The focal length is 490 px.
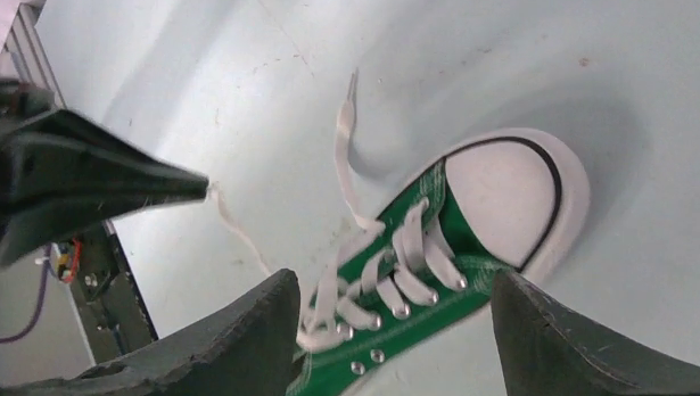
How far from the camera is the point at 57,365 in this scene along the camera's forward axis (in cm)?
64.2

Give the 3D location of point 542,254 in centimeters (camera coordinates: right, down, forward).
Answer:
(9.3, 2.7, 22.7)

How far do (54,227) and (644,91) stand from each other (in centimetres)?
27.7

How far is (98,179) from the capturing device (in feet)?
0.737

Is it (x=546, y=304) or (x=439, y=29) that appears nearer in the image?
(x=546, y=304)

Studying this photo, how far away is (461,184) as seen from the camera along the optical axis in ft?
0.847

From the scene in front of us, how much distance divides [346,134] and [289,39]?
96mm

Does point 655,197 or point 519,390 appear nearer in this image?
point 519,390

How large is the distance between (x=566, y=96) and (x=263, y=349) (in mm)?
221

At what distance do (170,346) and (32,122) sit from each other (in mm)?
167

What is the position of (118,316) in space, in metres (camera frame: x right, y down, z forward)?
(-0.248, 0.129, 0.548)

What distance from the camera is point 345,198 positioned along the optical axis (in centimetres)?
35.5

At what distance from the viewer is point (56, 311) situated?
642 mm

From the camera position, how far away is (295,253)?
0.387 meters

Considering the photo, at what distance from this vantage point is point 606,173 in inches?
9.66

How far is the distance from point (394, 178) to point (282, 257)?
0.123 meters

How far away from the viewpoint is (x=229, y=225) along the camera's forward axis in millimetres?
436

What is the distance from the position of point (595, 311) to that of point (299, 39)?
28.1 centimetres

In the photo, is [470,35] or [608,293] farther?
[470,35]

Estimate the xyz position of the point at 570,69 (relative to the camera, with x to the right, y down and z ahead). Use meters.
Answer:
(0.119, -0.069, 0.257)

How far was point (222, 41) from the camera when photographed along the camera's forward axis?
441 mm

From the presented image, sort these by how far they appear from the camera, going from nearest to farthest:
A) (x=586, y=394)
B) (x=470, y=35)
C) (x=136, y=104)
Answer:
1. (x=586, y=394)
2. (x=470, y=35)
3. (x=136, y=104)

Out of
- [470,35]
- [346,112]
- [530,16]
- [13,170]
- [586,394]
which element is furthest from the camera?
[346,112]
